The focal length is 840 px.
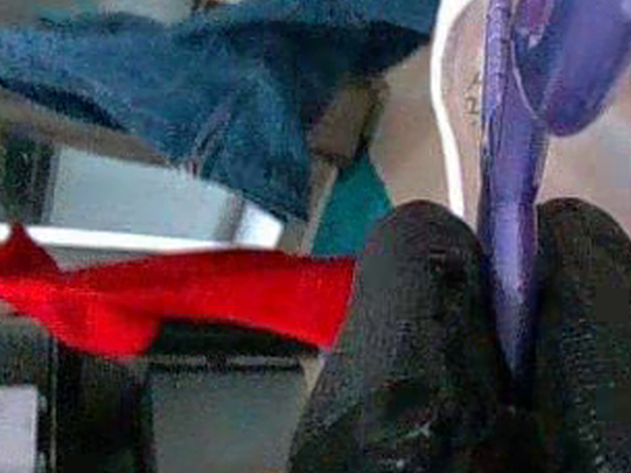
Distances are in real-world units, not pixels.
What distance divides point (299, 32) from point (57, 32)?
0.569 ft

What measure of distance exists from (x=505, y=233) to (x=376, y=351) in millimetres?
18

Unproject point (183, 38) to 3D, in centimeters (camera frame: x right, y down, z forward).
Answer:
(-9.1, -14.0, 59.3)

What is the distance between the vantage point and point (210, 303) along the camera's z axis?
75.8cm

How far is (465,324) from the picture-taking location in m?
0.069

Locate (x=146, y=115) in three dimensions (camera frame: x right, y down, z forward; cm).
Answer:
(-12.3, -9.1, 63.6)

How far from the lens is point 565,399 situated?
2.50 inches

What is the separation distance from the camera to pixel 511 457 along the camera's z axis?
0.066 meters

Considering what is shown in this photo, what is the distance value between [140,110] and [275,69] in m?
0.104

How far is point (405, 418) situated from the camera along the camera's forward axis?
2.38 inches

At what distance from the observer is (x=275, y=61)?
24.36 inches

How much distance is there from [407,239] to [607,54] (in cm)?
3.0

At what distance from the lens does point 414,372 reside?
6.3cm

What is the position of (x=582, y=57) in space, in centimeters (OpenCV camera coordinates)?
(1.8, -1.2, 5.4)

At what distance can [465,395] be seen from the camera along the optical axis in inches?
2.49

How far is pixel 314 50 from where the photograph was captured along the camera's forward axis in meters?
0.628
